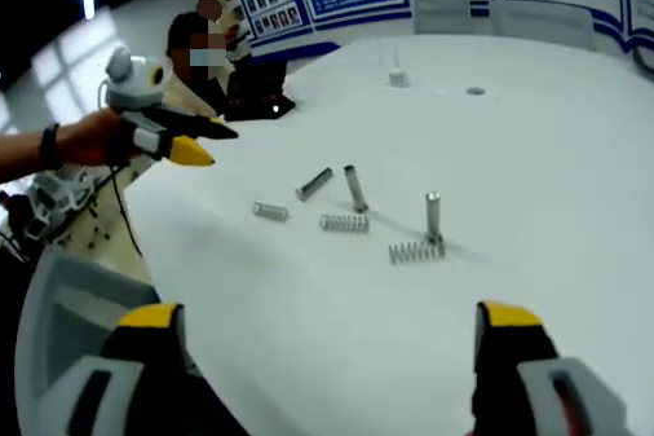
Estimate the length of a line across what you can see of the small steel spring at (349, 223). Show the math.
True size: about 5.2 cm
Edges: (321, 223), (369, 223)
Size in the image = 369 - 321 = 48 px
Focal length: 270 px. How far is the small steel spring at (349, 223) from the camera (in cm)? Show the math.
Depth = focal length * true size / size in the image = 270 * 5.2 / 48 = 29.2 cm
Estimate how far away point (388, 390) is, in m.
0.147
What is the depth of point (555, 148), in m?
0.274
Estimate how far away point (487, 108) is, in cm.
39.6
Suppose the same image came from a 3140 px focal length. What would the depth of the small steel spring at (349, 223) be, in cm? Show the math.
Depth = focal length * true size / size in the image = 3140 * 5.2 / 48 = 340.2 cm
